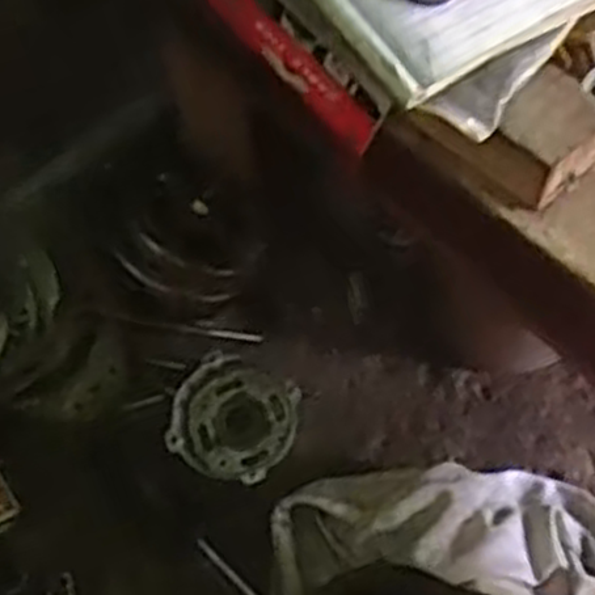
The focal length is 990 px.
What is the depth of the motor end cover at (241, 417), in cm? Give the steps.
Opposite edges: (174, 393), (291, 449)
True span ≈ 9.1 cm
Span in the image = sqrt((291 - 174)^2 + (449 - 393)^2) = 130 px
Depth = focal length * true span / span in the image = 990 * 9.1 / 130 = 69.3 cm
